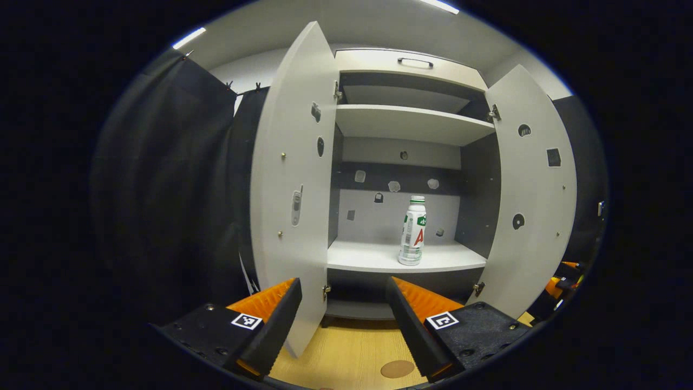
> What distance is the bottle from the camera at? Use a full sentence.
Looking through the camera, the bottle is about 39.5 cm away.
